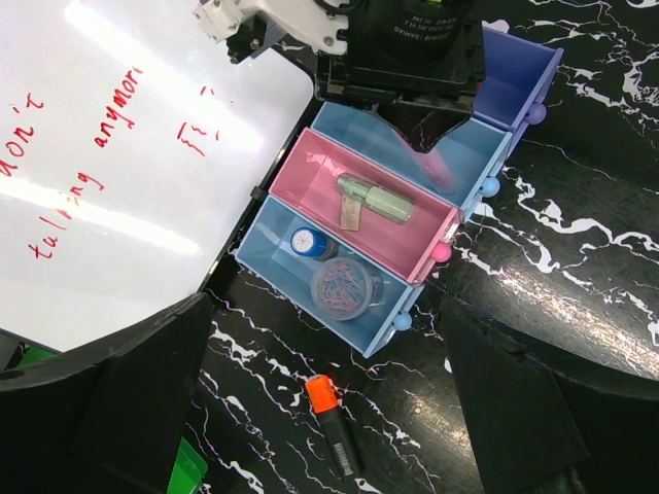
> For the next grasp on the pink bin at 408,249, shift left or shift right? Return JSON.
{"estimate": "right"}
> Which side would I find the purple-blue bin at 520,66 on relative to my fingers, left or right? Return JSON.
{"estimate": "right"}
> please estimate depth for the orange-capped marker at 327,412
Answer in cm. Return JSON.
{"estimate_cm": 41.4}
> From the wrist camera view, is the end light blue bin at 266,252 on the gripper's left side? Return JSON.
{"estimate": true}
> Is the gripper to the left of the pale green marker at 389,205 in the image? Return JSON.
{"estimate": true}
